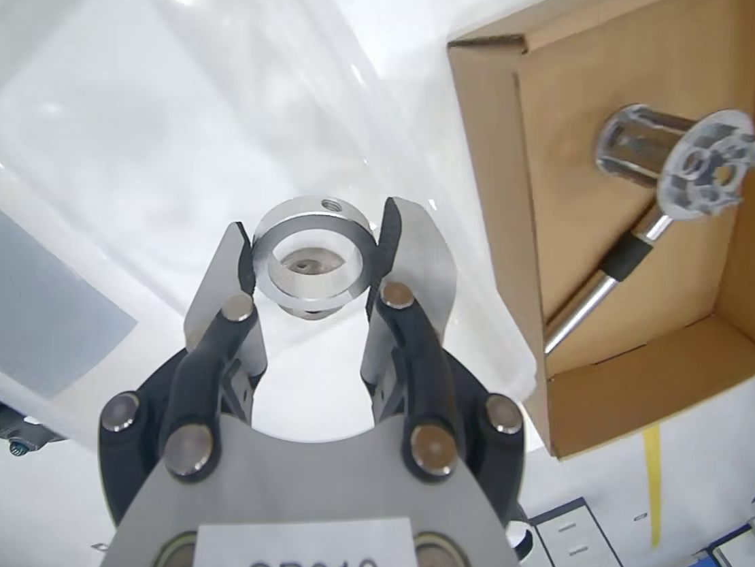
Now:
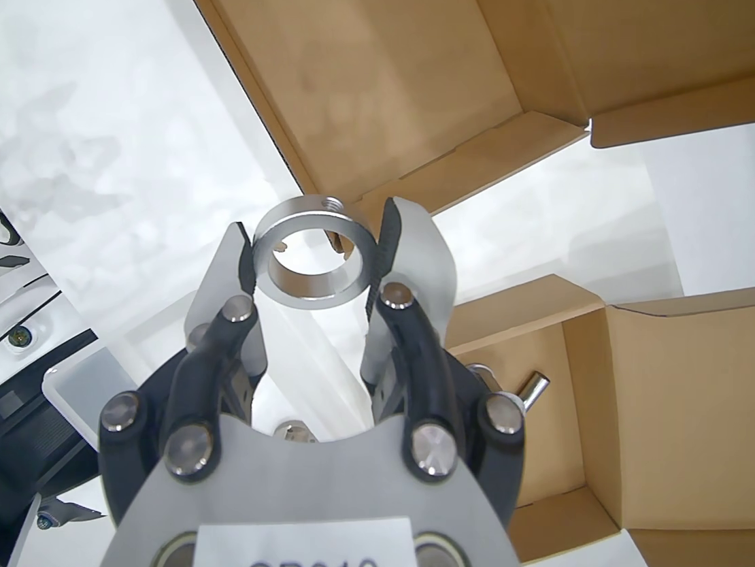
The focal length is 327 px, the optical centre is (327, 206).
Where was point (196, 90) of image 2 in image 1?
out of view
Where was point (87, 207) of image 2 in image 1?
out of view
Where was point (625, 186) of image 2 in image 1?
out of view
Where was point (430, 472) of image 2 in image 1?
on the gripper
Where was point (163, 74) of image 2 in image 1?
out of view
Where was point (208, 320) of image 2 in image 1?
on the gripper
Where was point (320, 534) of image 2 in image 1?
on the gripper
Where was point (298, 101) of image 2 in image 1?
out of view
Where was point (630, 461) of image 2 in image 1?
out of view
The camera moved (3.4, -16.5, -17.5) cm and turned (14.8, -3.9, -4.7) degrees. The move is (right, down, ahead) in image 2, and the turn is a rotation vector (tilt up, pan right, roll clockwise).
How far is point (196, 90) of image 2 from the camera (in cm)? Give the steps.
Match in image 1: out of view, so can't triangulate
Depth ≈ 30.9 cm
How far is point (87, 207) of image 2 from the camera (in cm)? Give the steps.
Match in image 1: out of view, so can't triangulate
Depth ≈ 34.0 cm
